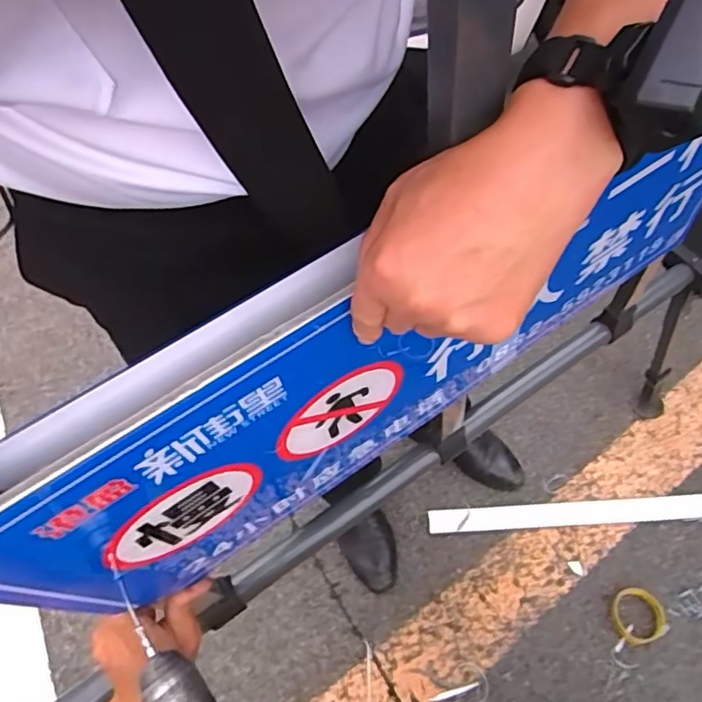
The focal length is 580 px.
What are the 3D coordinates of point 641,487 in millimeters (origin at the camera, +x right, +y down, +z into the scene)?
(575, 264, 1129)

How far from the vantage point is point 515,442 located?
1.236m

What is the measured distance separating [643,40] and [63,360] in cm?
161.5

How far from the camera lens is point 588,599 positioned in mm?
1072

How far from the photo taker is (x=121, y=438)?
12.63 inches

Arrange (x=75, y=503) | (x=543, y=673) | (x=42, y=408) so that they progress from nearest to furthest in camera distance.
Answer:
(x=75, y=503)
(x=543, y=673)
(x=42, y=408)

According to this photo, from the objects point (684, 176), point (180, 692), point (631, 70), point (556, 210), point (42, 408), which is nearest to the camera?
point (631, 70)

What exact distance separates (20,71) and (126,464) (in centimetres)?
20.4

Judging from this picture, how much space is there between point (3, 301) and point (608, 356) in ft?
5.222

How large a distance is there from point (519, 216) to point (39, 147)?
0.878ft

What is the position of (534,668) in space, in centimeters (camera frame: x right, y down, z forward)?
(32.1, 54.0, 104.0)

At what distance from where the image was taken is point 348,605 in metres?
1.136

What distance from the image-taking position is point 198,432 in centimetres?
35.7

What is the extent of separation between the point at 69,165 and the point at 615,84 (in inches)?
11.71

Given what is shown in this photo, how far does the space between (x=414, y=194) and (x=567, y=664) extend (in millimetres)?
1026

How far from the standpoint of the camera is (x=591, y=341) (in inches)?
33.91

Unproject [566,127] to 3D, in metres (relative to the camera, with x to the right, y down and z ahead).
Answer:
(0.100, -0.104, 0.250)

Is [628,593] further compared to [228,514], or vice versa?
[628,593]

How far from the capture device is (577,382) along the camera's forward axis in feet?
4.203

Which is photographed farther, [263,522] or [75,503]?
[263,522]

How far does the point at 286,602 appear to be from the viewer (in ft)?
3.801

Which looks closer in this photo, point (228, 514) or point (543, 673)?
point (228, 514)

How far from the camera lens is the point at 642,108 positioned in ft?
0.724
